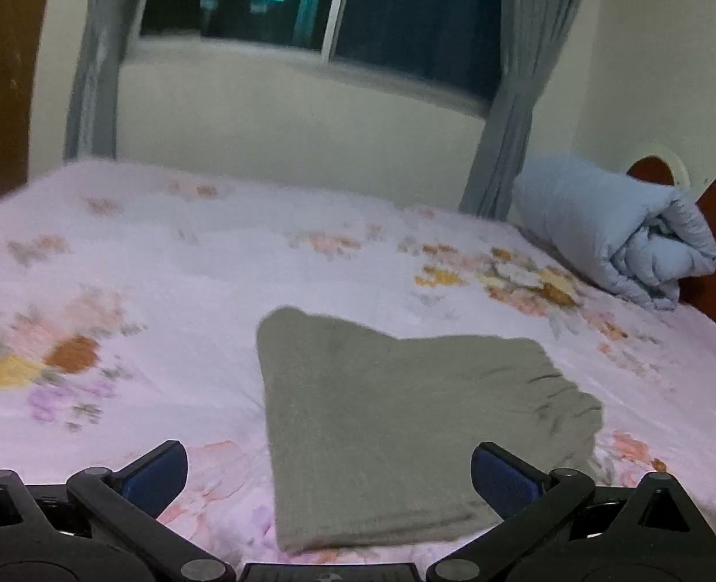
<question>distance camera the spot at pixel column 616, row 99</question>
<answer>About 157.1 cm</answer>
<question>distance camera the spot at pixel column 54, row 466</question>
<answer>About 23.7 cm</answer>
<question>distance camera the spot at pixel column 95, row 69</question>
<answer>About 126.5 cm</answer>
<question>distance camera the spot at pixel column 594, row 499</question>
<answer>About 8.1 cm</answer>
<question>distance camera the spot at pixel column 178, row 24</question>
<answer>About 146.6 cm</answer>
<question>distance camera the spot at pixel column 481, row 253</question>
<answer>About 100.9 cm</answer>
